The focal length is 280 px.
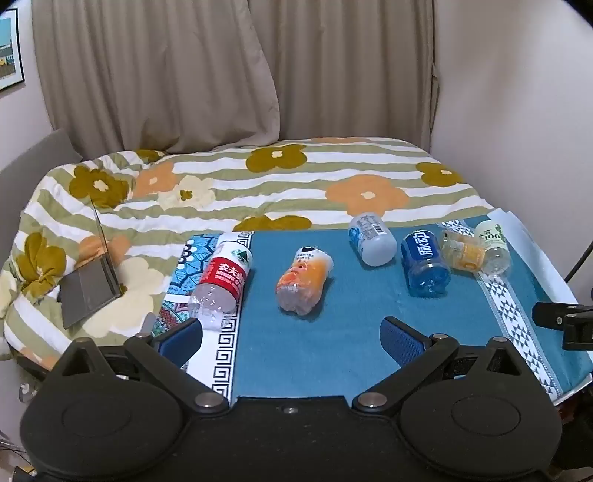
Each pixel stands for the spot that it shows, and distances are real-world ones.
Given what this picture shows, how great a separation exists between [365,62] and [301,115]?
0.46 metres

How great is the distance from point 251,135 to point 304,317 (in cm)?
119.7

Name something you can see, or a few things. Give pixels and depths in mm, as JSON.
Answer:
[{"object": "flowered striped cover", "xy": [260, 185], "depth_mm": 1011}, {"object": "open laptop", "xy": [92, 284], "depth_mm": 681}, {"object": "blue cloth", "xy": [334, 333], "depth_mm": 359}]

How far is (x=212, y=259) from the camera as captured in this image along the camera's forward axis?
39.5 cm

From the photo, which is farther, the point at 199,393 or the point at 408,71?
the point at 408,71

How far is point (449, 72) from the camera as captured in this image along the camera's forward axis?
95.0 centimetres

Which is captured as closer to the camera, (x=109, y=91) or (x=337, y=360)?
(x=337, y=360)

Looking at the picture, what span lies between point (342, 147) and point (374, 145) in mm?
157

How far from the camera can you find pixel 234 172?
43.00 inches

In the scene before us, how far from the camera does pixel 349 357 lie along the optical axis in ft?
1.08

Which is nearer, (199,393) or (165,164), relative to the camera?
(199,393)

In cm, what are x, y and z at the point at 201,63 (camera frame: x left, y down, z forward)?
(44.2, -94.0, 104.1)

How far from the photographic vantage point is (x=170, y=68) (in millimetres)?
1052

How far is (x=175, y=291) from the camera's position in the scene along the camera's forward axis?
0.42 metres

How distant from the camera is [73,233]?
31.48 inches

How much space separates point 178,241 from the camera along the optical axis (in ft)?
2.66

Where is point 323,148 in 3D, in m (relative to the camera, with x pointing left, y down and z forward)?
(-0.135, -0.489, 1.164)

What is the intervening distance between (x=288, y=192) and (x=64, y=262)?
2.780ft
